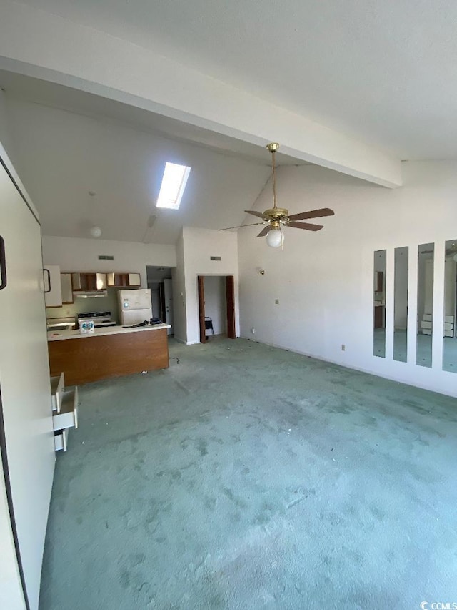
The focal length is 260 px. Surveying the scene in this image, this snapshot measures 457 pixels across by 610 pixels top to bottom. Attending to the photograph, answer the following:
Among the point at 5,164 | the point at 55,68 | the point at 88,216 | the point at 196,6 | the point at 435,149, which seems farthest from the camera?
the point at 88,216

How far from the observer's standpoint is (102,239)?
6.72 m

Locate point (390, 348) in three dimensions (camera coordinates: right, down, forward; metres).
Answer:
(2.61, 0.70, 4.25)

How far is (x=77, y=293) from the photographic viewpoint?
6297mm

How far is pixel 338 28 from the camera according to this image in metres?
1.47

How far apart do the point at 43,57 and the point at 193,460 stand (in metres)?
3.18

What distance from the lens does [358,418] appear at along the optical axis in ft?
10.1

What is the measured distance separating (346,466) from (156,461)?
169 centimetres

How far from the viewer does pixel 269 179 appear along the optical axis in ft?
21.1

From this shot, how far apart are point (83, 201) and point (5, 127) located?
1.94m

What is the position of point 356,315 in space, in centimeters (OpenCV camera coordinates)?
(230, 19, 474)

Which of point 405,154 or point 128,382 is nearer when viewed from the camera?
point 405,154

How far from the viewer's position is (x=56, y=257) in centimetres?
628

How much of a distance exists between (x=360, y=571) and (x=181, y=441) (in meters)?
1.77

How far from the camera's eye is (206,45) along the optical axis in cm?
173

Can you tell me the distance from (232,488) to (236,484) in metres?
0.06

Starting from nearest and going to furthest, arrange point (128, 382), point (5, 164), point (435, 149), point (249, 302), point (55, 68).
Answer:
point (5, 164), point (55, 68), point (435, 149), point (128, 382), point (249, 302)

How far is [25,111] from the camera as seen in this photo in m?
3.75

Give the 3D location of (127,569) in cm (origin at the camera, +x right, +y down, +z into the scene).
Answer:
(-57, 150, 150)

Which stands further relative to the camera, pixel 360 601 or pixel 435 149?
pixel 435 149

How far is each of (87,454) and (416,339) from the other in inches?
174

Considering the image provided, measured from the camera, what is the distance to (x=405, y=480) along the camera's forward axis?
2.09 meters

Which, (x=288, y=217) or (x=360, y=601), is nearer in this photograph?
(x=360, y=601)
